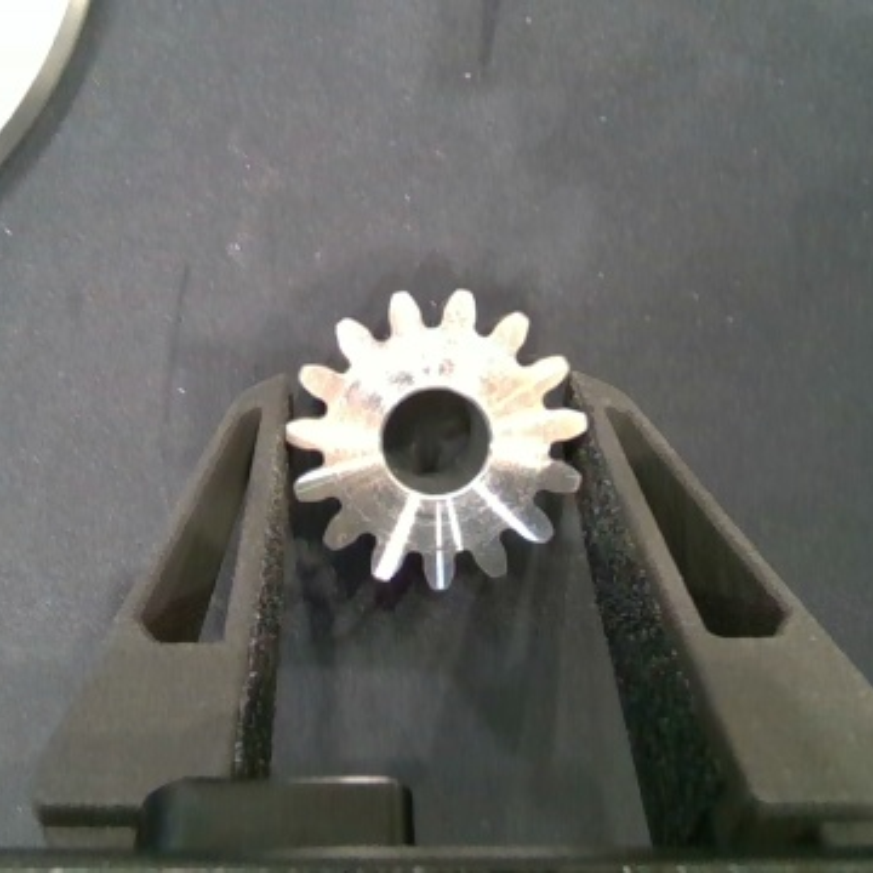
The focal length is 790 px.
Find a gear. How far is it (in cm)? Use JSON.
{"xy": [430, 481], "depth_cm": 11.7}
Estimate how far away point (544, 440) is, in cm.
11.0
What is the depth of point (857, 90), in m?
0.125
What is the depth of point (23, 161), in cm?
13.2
